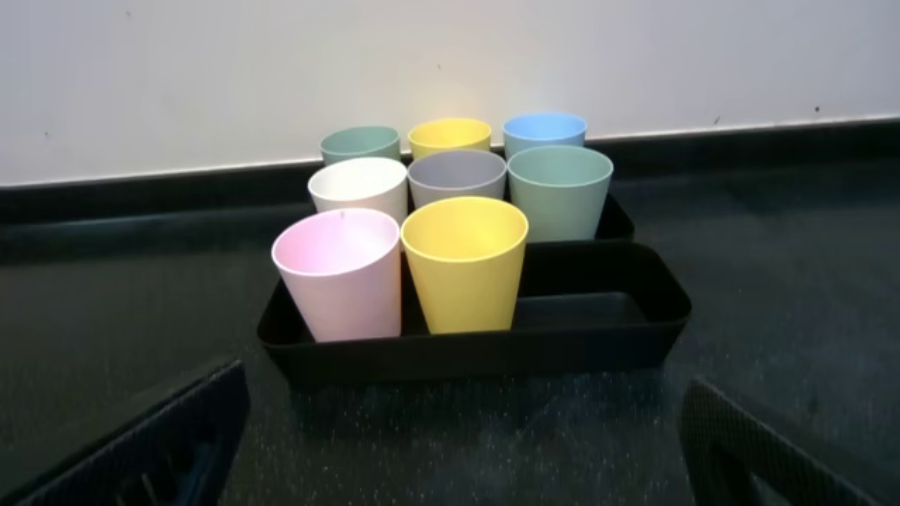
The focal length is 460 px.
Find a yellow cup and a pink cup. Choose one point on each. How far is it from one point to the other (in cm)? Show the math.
Yellow cup: at (464, 232), depth ≈ 31.8 cm
Pink cup: at (335, 250), depth ≈ 31.1 cm
Gap in the image plane ≈ 9.0 cm
Depth gap = 31.8 - 31.1 = 0.7 cm
Straight-line distance = sqrt(gap in the image plane^2 + depth gap^2) = sqrt(9.0^2 + 0.7^2) = 9.0 cm
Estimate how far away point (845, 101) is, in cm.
48.6
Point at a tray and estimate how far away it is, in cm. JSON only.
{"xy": [605, 302], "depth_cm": 34.6}
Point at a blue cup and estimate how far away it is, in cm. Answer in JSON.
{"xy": [551, 125], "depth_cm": 46.2}
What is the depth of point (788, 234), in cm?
42.1
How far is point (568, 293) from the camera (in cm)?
35.4
